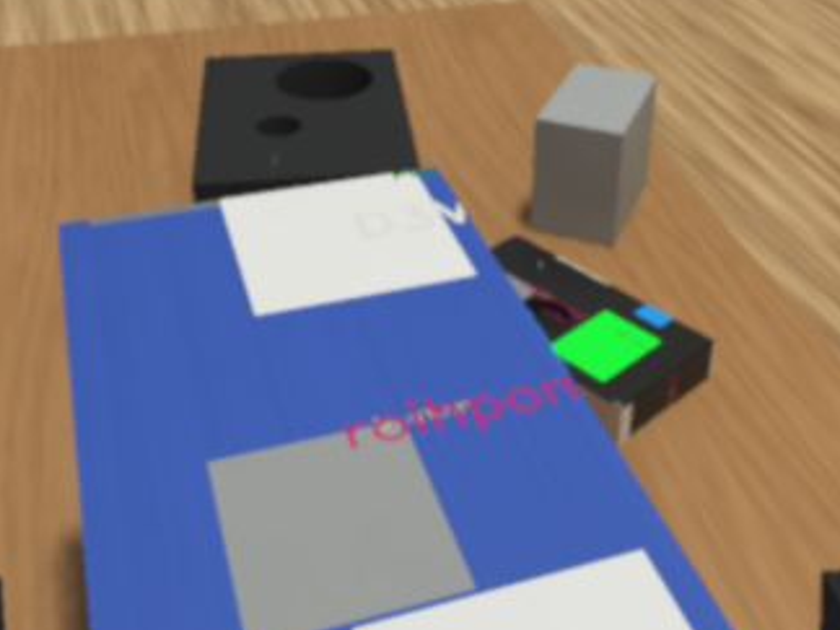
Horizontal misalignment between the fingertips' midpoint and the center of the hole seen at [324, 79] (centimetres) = 19.0
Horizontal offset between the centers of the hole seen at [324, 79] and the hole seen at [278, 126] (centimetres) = 2.6
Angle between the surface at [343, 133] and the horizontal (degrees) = 0
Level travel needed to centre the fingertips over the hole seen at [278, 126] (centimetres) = 16.7
